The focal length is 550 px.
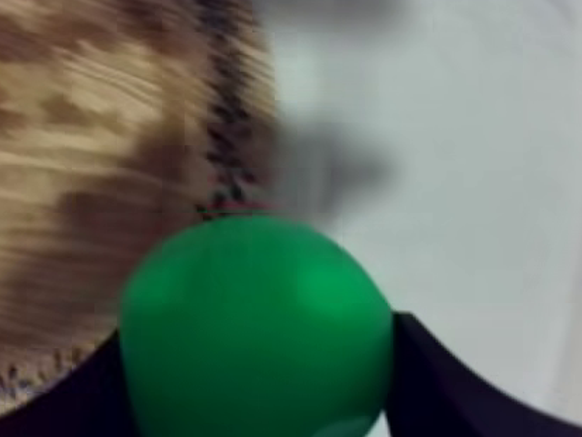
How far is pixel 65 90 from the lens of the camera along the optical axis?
248mm

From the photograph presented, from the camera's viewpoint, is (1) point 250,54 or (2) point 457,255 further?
(2) point 457,255

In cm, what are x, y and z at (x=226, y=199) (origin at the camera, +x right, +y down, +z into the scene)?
(-3.2, -1.0, 27.4)

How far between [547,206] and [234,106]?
0.22 meters

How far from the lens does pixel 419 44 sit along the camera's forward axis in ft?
0.97

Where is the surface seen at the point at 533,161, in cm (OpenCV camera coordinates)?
(15.8, -3.7, 33.2)

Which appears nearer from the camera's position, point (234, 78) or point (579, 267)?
point (234, 78)

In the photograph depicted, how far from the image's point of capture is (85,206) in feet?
0.86

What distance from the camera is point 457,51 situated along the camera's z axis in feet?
0.99

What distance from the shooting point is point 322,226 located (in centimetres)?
30.0

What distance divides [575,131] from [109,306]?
315mm

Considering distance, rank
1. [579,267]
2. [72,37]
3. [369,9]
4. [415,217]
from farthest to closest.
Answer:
1. [579,267]
2. [415,217]
3. [369,9]
4. [72,37]

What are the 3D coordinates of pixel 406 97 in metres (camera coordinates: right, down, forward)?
(0.065, -0.068, 0.299)

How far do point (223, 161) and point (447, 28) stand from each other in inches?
5.99

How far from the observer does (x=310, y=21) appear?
276mm

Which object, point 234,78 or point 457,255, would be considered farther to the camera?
point 457,255

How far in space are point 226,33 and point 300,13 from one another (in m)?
0.04

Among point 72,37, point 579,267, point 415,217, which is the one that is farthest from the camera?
point 579,267

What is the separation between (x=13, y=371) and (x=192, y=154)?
15.1 cm

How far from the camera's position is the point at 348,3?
11.01 inches

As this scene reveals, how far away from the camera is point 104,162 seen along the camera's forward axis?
10.23 inches

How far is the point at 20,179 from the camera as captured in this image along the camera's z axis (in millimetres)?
249

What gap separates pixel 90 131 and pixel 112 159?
0.02 metres
